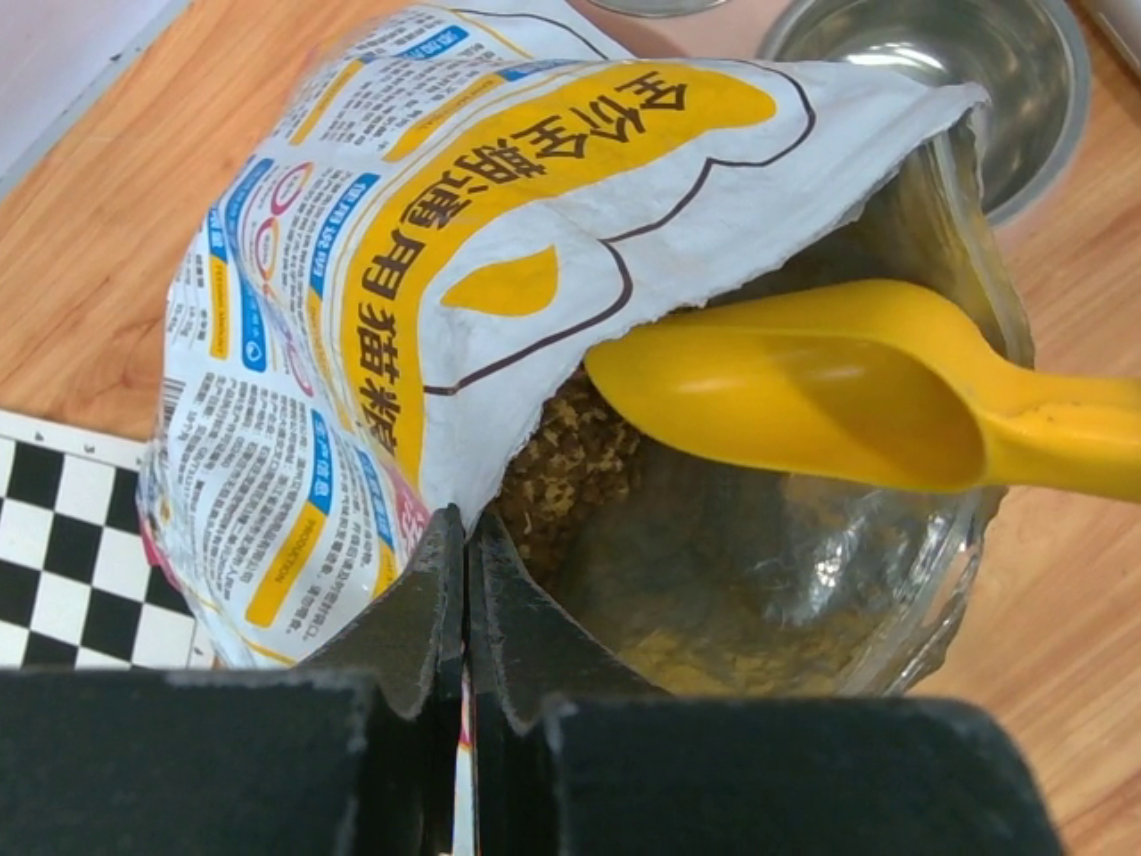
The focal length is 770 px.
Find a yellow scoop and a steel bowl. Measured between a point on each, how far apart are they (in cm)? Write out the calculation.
Yellow scoop: at (842, 382), depth ≈ 21.5 cm
Steel bowl: at (1004, 45), depth ≈ 33.4 cm
Offset in the image plane ≈ 20.3 cm
Depth offset = 33.4 − 21.5 = 11.9 cm
Distance = √(offset in the image plane² + depth offset²) = √(20.3² + 11.9²) = 23.5 cm
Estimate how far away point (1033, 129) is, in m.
0.33
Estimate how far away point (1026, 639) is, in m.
0.35
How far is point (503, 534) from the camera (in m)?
0.13
